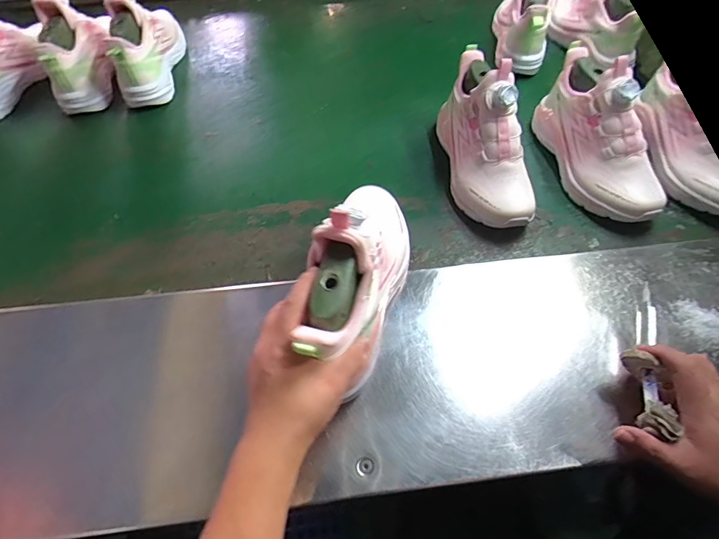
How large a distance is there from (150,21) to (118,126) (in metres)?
0.19

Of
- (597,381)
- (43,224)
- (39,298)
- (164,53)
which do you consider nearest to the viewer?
(597,381)

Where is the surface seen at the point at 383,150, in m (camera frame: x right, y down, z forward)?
(0.040, -0.199, 0.682)

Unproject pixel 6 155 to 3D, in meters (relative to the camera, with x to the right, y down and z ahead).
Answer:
(-0.592, -0.191, 0.686)

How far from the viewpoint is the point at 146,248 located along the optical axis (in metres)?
0.55

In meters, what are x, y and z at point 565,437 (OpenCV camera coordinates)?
(0.200, 0.163, 0.397)

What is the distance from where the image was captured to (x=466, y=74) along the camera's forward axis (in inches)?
23.87

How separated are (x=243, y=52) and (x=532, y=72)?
56.7 centimetres

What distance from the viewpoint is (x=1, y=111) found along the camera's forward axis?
0.72 m

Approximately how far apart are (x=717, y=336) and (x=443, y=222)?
0.34m

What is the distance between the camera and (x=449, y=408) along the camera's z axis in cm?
40.9

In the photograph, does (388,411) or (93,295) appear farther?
(93,295)

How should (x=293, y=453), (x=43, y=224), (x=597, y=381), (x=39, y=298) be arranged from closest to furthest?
(x=293, y=453) → (x=597, y=381) → (x=39, y=298) → (x=43, y=224)

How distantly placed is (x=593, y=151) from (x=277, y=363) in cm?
52.8

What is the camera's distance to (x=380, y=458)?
38.5cm

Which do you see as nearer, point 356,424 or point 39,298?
point 356,424

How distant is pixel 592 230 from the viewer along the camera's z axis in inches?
22.39

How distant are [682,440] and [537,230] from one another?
0.30m

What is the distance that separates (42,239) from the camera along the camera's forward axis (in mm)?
570

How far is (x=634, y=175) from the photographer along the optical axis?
0.55 m

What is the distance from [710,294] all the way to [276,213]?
557mm

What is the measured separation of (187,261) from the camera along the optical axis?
543 millimetres

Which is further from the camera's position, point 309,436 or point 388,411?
point 388,411
